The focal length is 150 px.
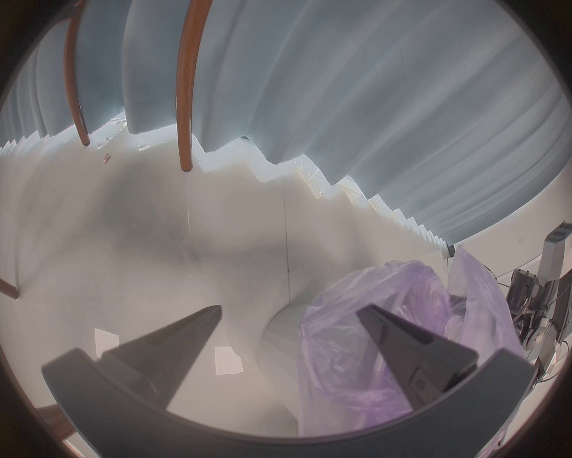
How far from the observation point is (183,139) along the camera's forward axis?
239 mm

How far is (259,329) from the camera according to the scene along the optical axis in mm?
255

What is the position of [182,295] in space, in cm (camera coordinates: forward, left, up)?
(21.8, 17.5, -11.3)

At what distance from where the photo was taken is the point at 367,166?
52.0 cm

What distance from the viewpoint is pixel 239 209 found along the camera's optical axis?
341mm

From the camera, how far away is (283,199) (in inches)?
16.38

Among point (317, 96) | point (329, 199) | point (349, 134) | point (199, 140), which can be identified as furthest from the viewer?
point (329, 199)

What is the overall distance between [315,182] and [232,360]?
538mm

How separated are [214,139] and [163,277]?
0.310 metres

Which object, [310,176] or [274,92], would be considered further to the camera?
[310,176]

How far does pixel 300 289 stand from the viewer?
1.077ft

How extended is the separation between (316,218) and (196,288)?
0.347 metres

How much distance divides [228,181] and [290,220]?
0.185m

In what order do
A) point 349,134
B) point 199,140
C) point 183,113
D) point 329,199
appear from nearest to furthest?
point 183,113, point 199,140, point 349,134, point 329,199

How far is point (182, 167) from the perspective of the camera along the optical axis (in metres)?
0.301

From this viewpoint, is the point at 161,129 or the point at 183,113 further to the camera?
the point at 161,129

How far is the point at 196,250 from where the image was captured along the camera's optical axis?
0.261 meters

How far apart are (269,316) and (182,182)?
1.113 ft

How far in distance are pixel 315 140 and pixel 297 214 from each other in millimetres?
236

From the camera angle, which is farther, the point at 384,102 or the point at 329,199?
the point at 329,199

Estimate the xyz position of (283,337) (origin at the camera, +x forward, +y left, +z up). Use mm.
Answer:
(259, 5, -208)

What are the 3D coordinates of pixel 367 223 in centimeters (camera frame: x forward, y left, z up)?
(57.0, -32.3, 2.2)

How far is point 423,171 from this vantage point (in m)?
0.479
